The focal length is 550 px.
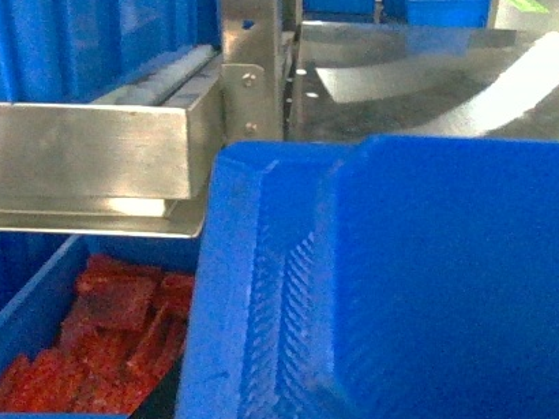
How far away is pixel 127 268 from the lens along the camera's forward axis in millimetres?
1058

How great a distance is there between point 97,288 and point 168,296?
0.133m

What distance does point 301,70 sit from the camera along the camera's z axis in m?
0.882

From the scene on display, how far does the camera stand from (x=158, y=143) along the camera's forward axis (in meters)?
0.398

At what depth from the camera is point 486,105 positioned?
2.495 ft

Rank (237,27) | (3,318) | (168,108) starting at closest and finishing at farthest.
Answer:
1. (168,108)
2. (237,27)
3. (3,318)

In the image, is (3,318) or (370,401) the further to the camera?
(3,318)

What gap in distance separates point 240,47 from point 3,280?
82.3 cm

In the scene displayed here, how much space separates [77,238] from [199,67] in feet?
1.560

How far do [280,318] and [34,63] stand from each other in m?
0.384

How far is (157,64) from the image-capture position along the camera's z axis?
2.068 feet

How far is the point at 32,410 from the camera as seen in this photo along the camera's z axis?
75.1 cm

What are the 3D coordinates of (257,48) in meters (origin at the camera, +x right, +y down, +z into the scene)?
(-0.019, -0.144, 0.491)

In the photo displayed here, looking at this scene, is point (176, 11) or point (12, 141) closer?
point (12, 141)

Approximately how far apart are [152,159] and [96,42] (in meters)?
0.127

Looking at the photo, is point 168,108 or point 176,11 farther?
point 176,11

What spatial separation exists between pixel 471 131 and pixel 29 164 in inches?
20.12

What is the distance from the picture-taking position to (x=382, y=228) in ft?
0.206

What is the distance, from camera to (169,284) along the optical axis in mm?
1014

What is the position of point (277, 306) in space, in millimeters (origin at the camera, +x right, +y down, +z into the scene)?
(0, 12, 70)

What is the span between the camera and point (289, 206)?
78 millimetres

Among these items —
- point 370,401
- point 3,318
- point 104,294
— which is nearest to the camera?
point 370,401

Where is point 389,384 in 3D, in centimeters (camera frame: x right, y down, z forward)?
(1.1, 1.8, 5.5)
